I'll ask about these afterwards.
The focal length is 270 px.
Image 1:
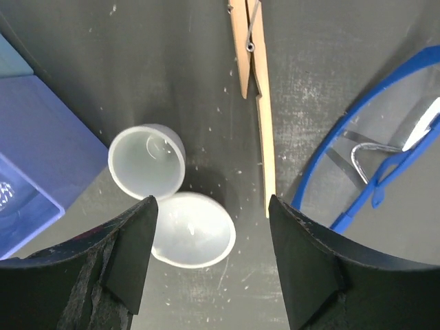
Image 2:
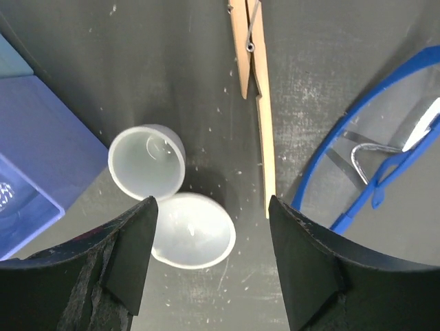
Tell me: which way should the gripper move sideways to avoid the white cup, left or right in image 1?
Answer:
right
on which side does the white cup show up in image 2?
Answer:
left
